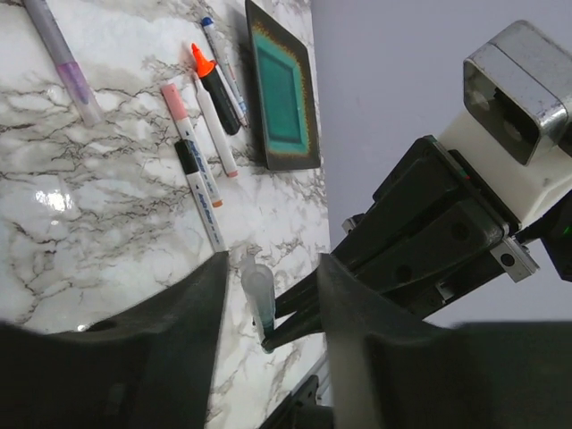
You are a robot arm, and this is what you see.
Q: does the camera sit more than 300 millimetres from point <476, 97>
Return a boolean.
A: False
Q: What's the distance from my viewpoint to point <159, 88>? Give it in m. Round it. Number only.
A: 0.30
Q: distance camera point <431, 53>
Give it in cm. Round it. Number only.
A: 69
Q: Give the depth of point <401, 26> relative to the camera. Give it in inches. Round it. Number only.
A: 28
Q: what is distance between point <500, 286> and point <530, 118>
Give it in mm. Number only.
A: 627
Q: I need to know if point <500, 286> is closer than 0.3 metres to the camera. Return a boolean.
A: False
